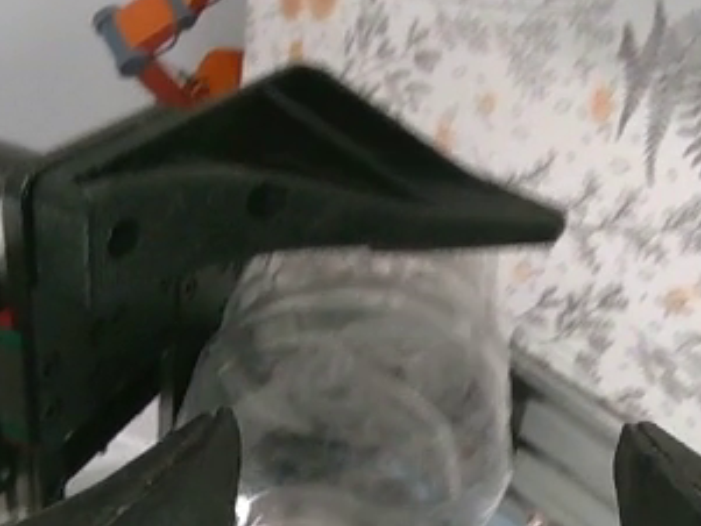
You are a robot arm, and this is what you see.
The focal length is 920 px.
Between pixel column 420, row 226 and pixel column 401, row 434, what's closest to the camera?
pixel column 401, row 434

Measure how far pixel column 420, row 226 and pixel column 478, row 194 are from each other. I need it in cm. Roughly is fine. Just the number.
2

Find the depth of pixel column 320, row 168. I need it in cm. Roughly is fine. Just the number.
22

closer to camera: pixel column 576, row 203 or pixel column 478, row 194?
pixel column 478, row 194

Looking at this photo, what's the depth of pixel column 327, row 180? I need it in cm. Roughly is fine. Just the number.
20

